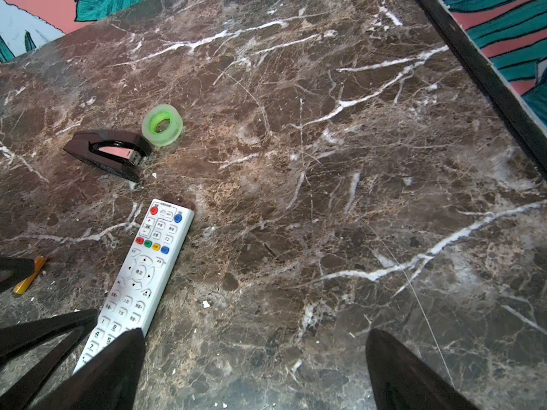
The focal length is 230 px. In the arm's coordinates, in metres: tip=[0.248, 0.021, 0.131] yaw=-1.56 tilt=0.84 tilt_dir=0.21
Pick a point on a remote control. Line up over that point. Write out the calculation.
Remote control: pixel (141, 281)
Going straight down, the gripper lands at: (281, 321)
Offset right in the image ≈ -0.134 m
Offset up in the image ≈ 0.034 m
Image right, in the arm's axes = (cos(yaw), sin(yaw)) = (cos(-1.56), sin(-1.56)) = (0.011, -1.000)
Image up, in the arm's axes = (-sin(yaw), cos(yaw)) = (1.000, 0.011)
Move = offset right * image right + offset up * image up = -0.134 * (0.011, -1.000) + 0.034 * (1.000, 0.011) = (0.033, 0.134) m
Target = tip + move = (0.248, 0.021) + (0.033, 0.134) = (0.281, 0.155) m
Distance to move = sqrt(0.033^2 + 0.134^2) = 0.138 m
Lined up before the move (within 0.02 m)? 0.138 >= 0.02, so no
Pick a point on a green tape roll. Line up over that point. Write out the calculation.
Green tape roll: pixel (163, 113)
Going straight down, the gripper lands at: (281, 321)
Offset right in the image ≈ -0.137 m
Offset up in the image ≈ 0.228 m
Image right, in the arm's axes = (cos(yaw), sin(yaw)) = (cos(-1.56), sin(-1.56)) = (0.011, -1.000)
Image up, in the arm's axes = (-sin(yaw), cos(yaw)) = (1.000, 0.011)
Move = offset right * image right + offset up * image up = -0.137 * (0.011, -1.000) + 0.228 * (1.000, 0.011) = (0.226, 0.140) m
Target = tip + move = (0.248, 0.021) + (0.226, 0.140) = (0.474, 0.161) m
Distance to move = sqrt(0.226^2 + 0.140^2) = 0.266 m
Lined up before the move (within 0.02 m)? 0.266 >= 0.02, so no
